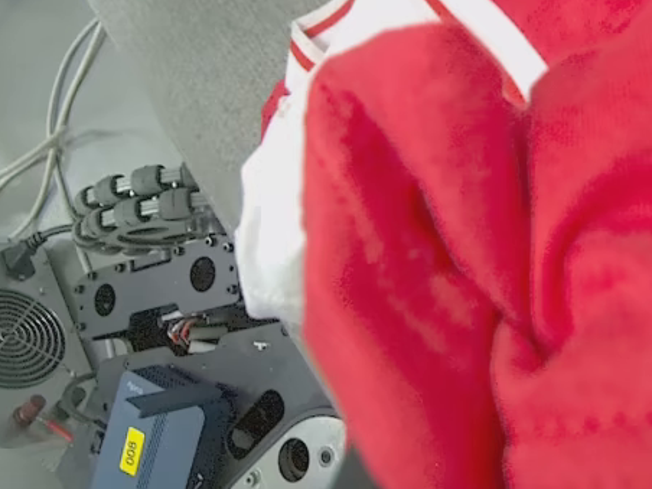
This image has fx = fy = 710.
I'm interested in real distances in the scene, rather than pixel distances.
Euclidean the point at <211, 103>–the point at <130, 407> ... 381 millimetres
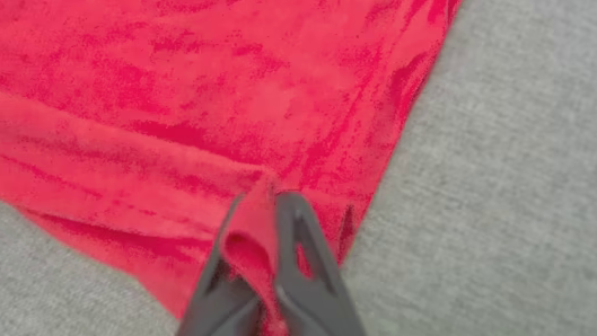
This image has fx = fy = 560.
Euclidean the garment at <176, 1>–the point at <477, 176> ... 103 millimetres
